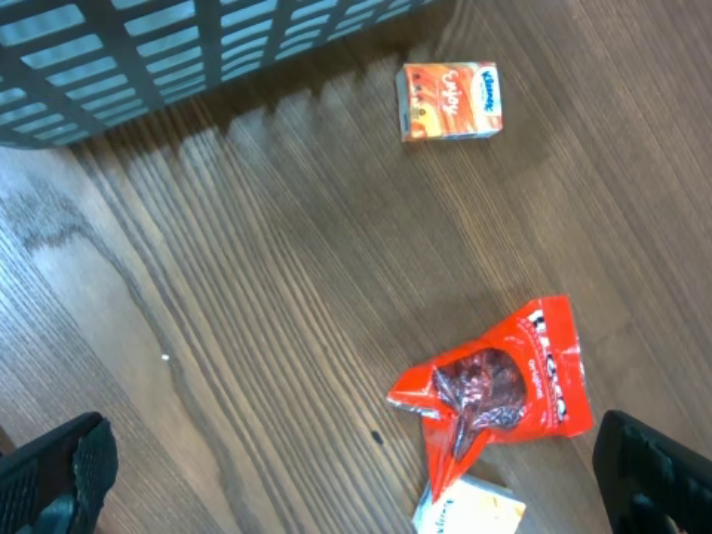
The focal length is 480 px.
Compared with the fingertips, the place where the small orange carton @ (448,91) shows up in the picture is higher.
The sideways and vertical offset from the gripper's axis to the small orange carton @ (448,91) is 69 millimeters right and 34 millimeters up.
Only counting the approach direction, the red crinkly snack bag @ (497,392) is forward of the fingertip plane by 199 millimeters.
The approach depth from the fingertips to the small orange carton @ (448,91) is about 301 millimeters.
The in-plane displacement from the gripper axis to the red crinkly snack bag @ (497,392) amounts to 103 millimeters right and 158 millimeters down.
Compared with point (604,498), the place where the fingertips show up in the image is higher.
